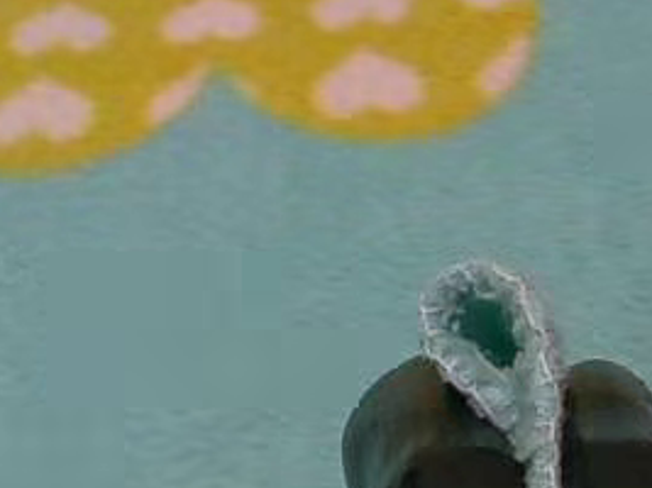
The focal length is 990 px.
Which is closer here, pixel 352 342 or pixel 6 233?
pixel 352 342

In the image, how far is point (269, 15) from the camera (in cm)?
21.9

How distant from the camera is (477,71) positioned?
197 mm

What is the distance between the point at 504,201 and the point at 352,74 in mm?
47

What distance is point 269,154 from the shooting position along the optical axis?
0.605 feet

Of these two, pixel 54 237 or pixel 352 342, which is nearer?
pixel 352 342

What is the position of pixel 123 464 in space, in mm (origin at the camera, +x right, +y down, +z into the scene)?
(-28, 31, 137)

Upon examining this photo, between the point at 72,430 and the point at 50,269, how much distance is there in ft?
0.11

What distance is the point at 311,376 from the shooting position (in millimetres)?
145

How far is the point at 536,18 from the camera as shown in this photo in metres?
0.21

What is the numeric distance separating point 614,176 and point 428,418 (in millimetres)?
105

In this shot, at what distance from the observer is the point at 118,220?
0.577 ft

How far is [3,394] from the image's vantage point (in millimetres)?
150

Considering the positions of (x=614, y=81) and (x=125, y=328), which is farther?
(x=614, y=81)

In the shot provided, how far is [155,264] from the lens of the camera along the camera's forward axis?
0.17 meters

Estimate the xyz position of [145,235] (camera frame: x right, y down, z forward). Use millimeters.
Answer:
(-30, -1, 172)

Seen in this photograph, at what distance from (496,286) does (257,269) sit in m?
0.08
